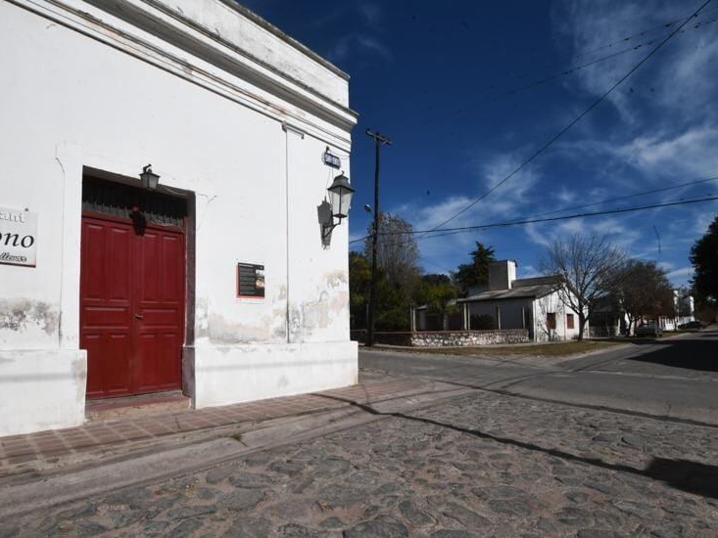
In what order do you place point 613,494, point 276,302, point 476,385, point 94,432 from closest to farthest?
point 613,494 → point 94,432 → point 276,302 → point 476,385

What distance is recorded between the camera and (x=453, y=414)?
591cm

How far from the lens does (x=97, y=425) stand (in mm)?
4640

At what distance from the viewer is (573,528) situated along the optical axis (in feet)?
8.93

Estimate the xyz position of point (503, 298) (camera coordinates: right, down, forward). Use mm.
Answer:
(10023, 2085, 31239)

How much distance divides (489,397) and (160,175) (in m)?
5.95

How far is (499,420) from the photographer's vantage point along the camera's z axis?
561 cm

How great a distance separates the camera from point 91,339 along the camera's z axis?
5.07 meters

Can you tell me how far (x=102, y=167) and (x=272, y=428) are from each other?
354 cm

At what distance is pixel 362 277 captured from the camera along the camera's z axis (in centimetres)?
2650

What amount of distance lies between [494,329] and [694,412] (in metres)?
24.4

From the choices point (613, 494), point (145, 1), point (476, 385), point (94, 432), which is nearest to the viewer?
point (613, 494)

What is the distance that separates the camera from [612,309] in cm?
4206

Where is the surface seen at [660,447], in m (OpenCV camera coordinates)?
(2.97, 1.77, 4.49)

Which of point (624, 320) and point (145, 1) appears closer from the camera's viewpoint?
point (145, 1)

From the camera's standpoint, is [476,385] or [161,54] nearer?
[161,54]

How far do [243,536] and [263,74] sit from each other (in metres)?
6.27

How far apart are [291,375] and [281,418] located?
1697 millimetres

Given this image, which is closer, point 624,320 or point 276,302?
point 276,302

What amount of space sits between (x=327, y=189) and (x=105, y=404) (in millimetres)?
4767

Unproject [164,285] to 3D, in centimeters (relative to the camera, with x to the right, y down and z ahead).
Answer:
(-256, 21, 580)

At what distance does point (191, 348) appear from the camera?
5.75 meters

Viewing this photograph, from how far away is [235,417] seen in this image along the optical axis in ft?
17.1
